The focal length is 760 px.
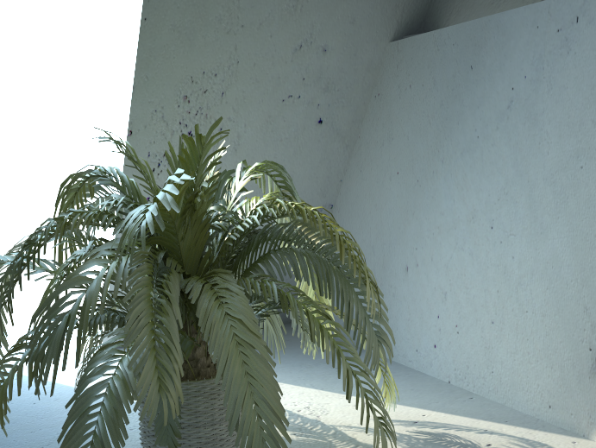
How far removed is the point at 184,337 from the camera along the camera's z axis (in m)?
1.77

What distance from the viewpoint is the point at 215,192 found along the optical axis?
2.04 metres

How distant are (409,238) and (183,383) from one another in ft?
4.08

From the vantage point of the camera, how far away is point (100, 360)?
1497 mm

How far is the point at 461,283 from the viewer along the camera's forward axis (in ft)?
8.39

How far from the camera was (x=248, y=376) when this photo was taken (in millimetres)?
1566

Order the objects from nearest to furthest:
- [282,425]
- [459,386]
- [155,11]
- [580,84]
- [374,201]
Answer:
[282,425] < [580,84] < [155,11] < [459,386] < [374,201]

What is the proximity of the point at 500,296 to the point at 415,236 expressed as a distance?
19.5 inches

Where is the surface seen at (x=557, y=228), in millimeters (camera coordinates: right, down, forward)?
(740, 12, 2140)

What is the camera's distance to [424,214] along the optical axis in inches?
107

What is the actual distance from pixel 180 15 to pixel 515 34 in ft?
3.46

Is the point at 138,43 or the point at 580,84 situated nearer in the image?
the point at 580,84

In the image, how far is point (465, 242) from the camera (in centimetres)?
253

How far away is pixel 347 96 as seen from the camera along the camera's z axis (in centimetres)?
296

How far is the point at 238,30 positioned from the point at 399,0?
610mm

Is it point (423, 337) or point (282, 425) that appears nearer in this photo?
point (282, 425)

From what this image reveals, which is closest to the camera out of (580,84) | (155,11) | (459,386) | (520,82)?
(580,84)

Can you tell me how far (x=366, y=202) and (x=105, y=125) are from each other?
1061mm

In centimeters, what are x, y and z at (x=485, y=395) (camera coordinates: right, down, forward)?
(62, 57, 248)

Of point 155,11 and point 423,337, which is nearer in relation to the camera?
point 155,11

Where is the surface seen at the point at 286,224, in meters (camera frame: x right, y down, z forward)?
(-0.03, 0.00, 1.89)

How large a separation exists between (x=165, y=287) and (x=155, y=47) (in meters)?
1.17

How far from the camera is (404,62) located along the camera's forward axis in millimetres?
2787
